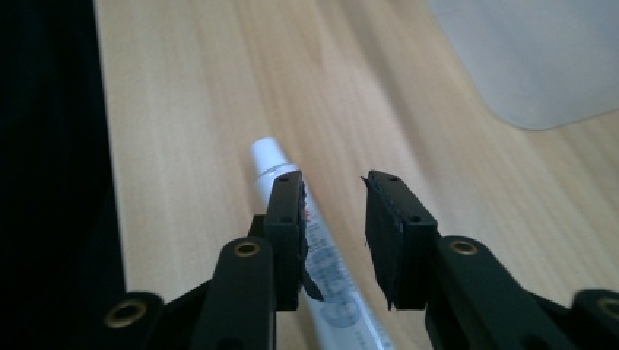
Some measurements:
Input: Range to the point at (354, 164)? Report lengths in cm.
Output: ~16.6 centimeters
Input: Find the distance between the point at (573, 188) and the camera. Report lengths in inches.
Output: ~6.5 inches
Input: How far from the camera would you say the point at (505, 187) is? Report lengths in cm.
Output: ~16.4 centimeters
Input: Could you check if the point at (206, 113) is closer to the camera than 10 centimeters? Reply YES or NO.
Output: NO
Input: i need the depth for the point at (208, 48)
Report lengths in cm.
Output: ~19.2 centimeters
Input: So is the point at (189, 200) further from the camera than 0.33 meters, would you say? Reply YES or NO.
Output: NO
